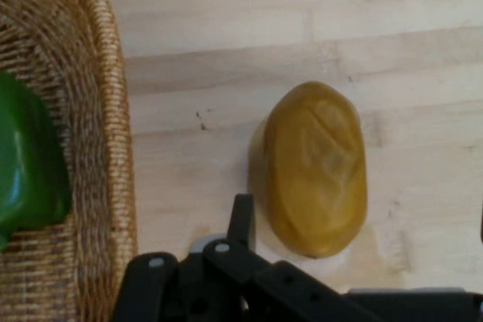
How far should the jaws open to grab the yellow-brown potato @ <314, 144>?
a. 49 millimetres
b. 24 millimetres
a
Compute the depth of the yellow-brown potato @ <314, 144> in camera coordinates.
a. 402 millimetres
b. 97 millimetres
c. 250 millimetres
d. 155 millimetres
c
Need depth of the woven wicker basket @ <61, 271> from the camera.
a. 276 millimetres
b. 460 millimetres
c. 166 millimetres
a
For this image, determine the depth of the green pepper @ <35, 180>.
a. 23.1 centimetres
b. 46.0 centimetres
a
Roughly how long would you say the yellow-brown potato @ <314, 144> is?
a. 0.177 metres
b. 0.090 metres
b
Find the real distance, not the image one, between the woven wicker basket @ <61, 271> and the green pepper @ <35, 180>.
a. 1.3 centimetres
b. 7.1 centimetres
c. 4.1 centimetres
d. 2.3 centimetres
b
